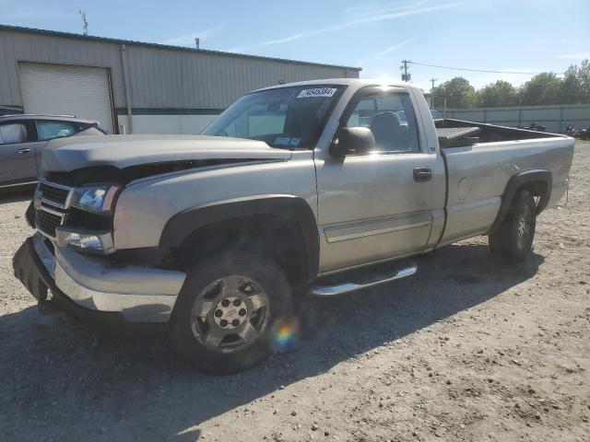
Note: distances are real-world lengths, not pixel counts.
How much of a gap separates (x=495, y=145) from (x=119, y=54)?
1795 centimetres

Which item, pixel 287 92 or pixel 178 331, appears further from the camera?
pixel 287 92

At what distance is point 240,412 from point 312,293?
93 centimetres

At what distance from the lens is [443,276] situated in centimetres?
501

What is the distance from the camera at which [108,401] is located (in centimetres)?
274

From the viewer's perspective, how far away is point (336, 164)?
3.32 meters

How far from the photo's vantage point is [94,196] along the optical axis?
2582 millimetres

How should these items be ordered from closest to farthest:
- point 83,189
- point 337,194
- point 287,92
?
1. point 83,189
2. point 337,194
3. point 287,92

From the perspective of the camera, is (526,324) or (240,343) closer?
(240,343)

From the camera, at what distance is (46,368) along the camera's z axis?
307 cm

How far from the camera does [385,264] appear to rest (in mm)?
4621

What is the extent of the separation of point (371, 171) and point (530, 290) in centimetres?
224

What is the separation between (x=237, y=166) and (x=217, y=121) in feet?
5.17

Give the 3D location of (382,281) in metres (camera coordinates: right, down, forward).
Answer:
(0.66, 0.45, 3.60)

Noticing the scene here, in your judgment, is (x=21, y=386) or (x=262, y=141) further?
(x=262, y=141)

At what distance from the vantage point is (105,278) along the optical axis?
2.52m

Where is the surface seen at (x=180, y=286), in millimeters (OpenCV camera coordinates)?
(-642, 368, 2670)

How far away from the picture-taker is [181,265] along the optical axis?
9.31 feet

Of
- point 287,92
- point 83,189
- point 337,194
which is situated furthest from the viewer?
point 287,92

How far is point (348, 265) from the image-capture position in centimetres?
359

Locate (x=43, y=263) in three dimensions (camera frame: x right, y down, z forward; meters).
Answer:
(-1.54, 0.26, 2.93)

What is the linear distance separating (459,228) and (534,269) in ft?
4.76

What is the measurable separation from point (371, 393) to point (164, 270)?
141 cm
